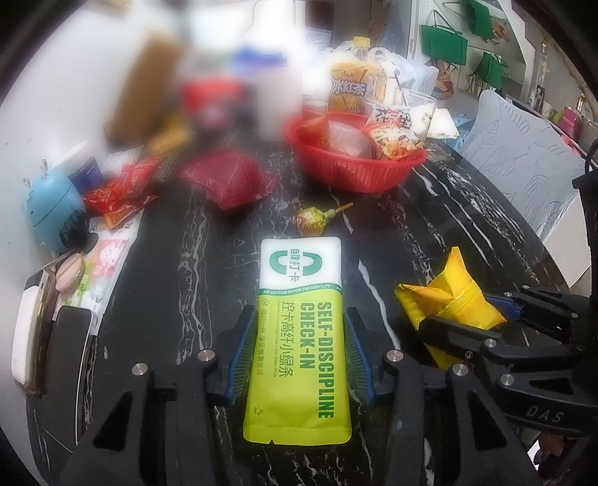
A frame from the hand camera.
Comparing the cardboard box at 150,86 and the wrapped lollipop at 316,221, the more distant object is the cardboard box.
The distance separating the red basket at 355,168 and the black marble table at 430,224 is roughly 10.8 centimetres.
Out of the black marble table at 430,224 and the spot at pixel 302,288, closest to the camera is the spot at pixel 302,288.
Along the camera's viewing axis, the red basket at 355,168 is 20.9 centimetres out.
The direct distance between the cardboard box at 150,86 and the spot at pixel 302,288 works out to 46.6 centimetres.
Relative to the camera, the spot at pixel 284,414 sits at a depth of 8.6 centimetres.
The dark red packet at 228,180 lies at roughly 20.5 centimetres from the camera.
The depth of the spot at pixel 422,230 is 22.2 centimetres.
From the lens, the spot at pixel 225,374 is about 7.2 centimetres away.
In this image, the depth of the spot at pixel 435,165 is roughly 33.0 centimetres.
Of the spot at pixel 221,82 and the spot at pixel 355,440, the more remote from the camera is the spot at pixel 221,82.
